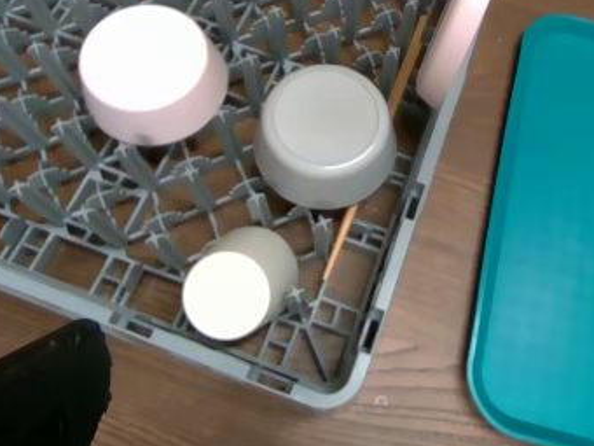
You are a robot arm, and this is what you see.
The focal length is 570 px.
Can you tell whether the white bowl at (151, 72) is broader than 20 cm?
no
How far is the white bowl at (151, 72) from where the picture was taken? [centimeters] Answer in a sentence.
I'd estimate 43.7 cm.
